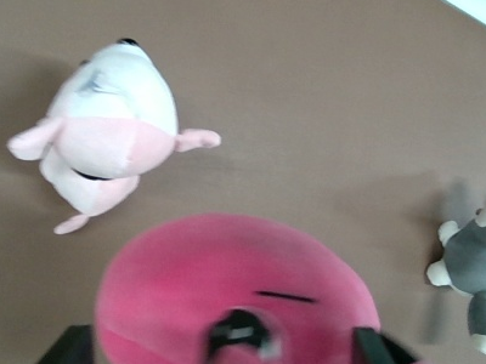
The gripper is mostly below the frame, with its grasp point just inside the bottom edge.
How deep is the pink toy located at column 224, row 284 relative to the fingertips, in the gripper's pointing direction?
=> 1.0 cm
